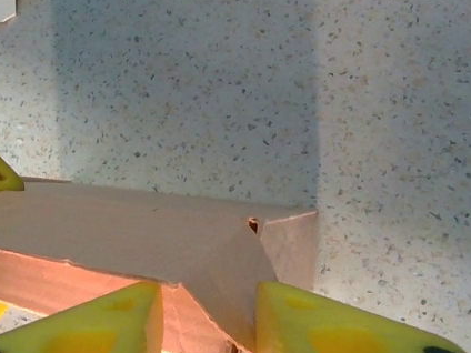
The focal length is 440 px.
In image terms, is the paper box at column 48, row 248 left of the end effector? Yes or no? yes
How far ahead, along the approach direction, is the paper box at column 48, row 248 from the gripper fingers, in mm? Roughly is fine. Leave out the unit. 19
